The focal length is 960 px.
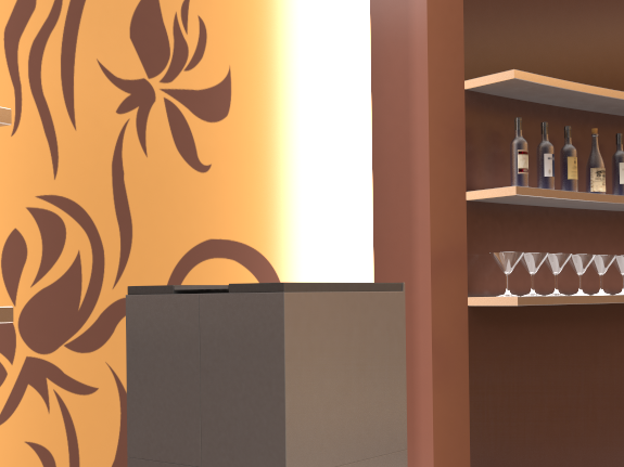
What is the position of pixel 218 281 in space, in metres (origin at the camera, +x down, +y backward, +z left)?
(0.19, -3.86, 0.37)

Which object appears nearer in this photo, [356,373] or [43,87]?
[356,373]

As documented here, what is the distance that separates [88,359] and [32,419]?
29 centimetres

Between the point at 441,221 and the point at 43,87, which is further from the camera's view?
the point at 441,221

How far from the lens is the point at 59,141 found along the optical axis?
3361 mm

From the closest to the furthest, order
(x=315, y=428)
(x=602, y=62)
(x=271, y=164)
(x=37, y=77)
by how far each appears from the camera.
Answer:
1. (x=315, y=428)
2. (x=37, y=77)
3. (x=271, y=164)
4. (x=602, y=62)

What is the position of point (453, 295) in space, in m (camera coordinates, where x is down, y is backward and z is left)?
(0.25, -3.88, -0.57)

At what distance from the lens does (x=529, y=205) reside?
4086 millimetres

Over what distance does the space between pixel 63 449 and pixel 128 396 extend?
2213 mm

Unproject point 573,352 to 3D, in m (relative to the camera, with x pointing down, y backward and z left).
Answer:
(0.53, -4.21, -1.16)

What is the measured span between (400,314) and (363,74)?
3.46 metres

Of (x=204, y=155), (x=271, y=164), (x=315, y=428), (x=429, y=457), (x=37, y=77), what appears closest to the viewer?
(x=315, y=428)

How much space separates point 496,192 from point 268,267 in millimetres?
1009

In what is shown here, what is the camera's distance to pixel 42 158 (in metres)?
3.31

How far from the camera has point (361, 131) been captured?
15.0ft

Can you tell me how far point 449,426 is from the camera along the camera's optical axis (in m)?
3.86

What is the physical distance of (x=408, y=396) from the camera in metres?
4.93

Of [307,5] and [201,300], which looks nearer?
[201,300]

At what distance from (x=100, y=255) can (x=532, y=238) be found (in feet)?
5.94

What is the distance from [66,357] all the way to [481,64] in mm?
1996

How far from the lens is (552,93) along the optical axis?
3.97 meters

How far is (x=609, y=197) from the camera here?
4.01 metres

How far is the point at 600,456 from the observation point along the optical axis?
427cm
